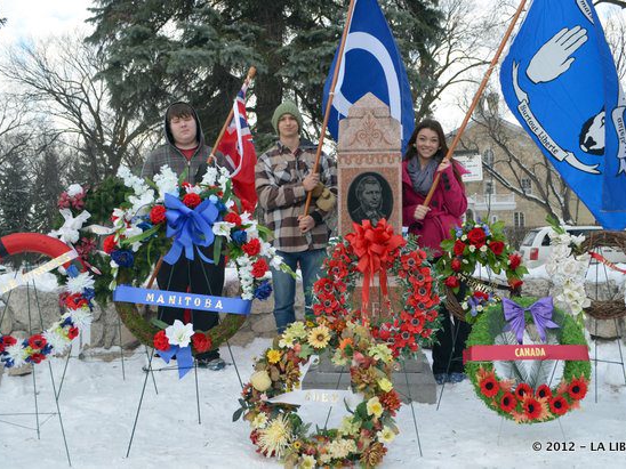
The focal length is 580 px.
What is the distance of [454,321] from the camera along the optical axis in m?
4.45

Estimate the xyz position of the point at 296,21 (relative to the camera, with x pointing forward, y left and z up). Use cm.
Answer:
(1066, 31, 395)

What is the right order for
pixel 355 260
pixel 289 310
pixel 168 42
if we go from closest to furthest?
pixel 355 260, pixel 289 310, pixel 168 42

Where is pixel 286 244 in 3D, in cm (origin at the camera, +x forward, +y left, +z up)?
(469, 22, -8)

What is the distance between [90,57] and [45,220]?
32.4 feet

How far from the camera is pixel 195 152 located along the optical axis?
461cm

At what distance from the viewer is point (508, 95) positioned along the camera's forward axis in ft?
14.2

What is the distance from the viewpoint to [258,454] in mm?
3041

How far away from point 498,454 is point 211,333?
1.70 m

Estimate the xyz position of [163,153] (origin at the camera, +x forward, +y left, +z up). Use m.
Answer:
(4.58, 1.18, 0.64)

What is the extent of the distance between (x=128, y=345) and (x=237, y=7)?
24.0ft

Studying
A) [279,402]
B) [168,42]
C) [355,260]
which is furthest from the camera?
[168,42]

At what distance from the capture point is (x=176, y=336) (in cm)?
311

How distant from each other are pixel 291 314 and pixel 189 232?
1880 mm

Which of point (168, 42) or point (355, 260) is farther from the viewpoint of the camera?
point (168, 42)

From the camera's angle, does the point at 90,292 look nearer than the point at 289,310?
Yes

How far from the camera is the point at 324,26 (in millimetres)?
10045

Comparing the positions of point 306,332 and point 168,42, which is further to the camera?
point 168,42

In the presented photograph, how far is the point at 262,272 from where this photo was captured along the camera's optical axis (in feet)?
11.0

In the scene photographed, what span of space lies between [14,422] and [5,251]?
3.95 ft

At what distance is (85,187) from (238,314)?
4.10ft

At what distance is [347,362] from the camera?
2.96 m

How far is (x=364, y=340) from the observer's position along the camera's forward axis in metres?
2.97
